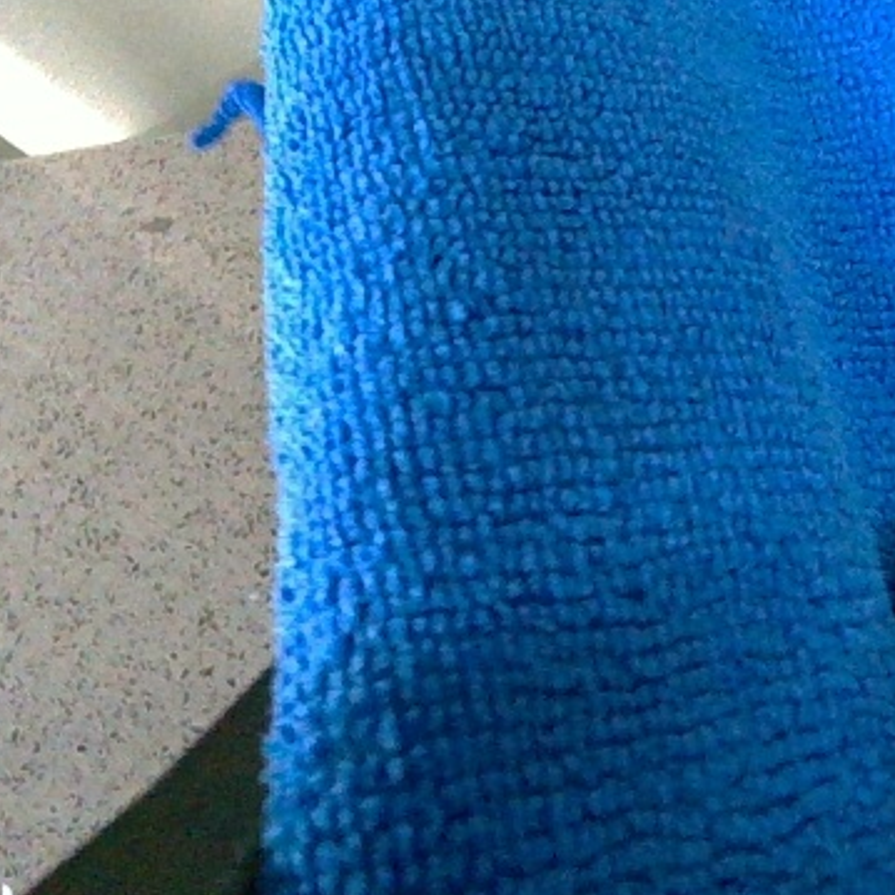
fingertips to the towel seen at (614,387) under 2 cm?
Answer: no
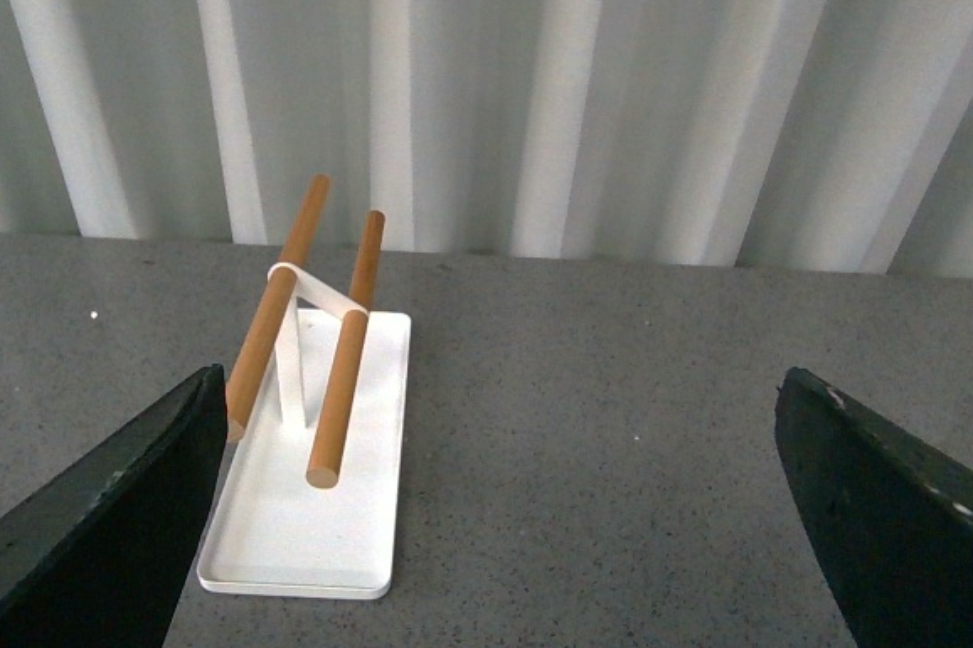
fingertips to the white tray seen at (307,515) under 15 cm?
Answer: no
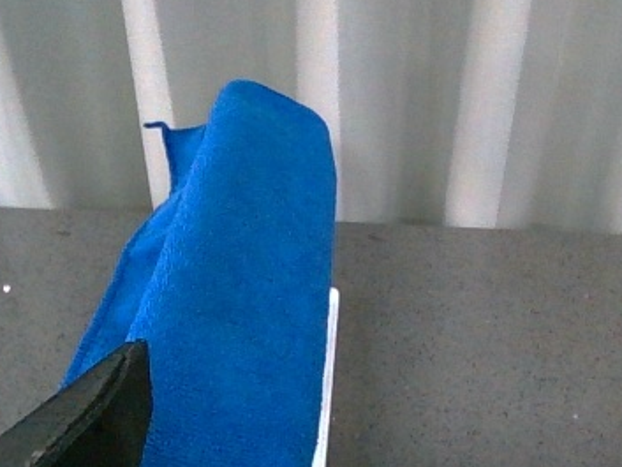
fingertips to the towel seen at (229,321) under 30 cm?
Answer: yes
